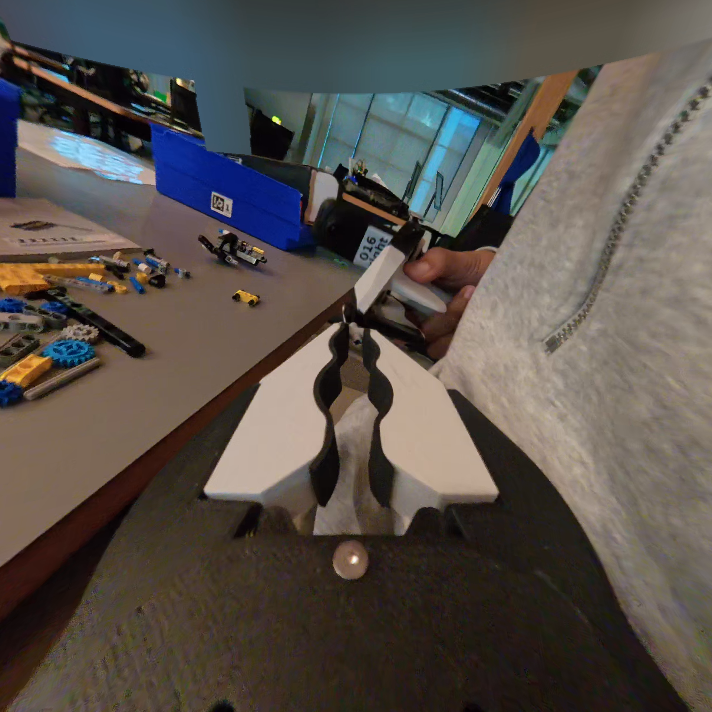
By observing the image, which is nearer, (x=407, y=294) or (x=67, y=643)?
(x=67, y=643)

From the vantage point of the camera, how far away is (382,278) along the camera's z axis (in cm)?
18.2

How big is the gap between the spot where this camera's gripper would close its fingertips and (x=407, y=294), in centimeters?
6.1

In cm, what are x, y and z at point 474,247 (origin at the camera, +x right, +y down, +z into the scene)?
(91.3, -83.0, 229.4)

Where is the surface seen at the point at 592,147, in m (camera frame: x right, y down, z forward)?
(0.111, -0.097, 0.140)

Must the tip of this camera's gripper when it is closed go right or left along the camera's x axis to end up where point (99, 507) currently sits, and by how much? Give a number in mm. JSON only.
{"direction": "left", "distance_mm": 114}

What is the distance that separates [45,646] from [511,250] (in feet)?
0.95

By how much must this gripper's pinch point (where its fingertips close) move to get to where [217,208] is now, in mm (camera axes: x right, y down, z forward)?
(-248, -249, 382)

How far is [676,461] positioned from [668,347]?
1.18 inches

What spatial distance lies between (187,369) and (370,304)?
0.14 metres

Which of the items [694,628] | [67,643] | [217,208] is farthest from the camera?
[217,208]

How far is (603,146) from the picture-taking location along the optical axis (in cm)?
13.5

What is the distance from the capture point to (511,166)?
229.4cm

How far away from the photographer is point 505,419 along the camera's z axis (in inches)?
5.07

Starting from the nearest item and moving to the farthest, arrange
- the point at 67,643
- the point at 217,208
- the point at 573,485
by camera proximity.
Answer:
1. the point at 67,643
2. the point at 573,485
3. the point at 217,208

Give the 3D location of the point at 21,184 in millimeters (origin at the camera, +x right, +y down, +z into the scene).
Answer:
(-394, -202, 352)

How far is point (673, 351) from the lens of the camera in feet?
0.26

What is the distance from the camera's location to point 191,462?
0.231 feet

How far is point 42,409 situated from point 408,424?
0.599 ft

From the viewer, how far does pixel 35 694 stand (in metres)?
0.04

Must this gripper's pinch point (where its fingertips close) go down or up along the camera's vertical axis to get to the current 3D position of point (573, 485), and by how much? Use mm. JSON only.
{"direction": "down", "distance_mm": 55}

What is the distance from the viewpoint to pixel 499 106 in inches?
178.20

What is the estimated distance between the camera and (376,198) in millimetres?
1607

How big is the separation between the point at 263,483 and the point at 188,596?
2.3cm

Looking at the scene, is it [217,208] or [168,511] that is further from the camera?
[217,208]

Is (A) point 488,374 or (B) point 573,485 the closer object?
(B) point 573,485

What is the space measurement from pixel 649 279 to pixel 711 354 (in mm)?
31
